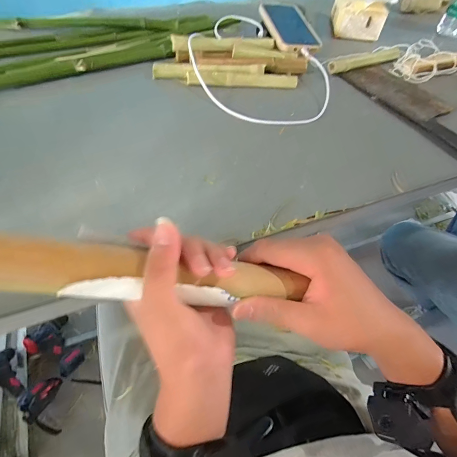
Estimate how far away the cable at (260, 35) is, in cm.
51.8
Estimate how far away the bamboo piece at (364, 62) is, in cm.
54.7
